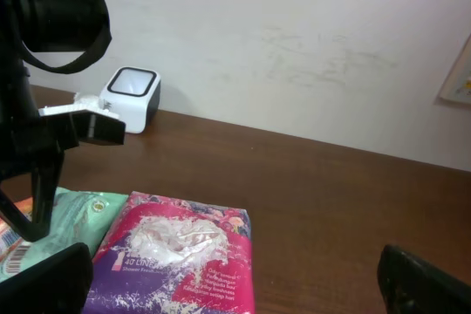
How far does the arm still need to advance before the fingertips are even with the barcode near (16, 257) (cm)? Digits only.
10.2
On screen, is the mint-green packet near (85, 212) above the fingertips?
yes
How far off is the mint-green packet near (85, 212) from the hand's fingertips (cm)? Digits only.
23.6
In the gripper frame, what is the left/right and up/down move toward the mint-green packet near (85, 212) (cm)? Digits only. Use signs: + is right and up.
[-14.6, -9.6]
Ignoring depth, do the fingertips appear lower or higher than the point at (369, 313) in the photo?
higher
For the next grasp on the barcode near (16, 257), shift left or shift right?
left
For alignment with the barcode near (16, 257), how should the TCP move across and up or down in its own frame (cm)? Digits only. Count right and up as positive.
[-17.8, -10.1]
